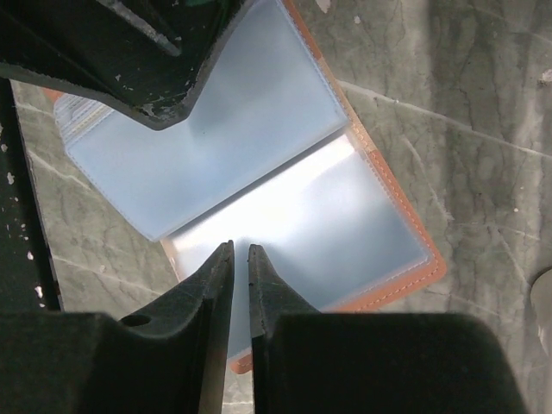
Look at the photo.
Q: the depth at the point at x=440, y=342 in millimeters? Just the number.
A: 32
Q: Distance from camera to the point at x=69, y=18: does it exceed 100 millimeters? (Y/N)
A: N
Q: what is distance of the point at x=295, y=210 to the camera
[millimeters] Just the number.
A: 155
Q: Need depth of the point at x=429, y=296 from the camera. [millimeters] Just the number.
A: 189
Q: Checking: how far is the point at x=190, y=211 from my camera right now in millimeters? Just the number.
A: 150
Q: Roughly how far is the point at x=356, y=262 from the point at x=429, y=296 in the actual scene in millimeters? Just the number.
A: 67
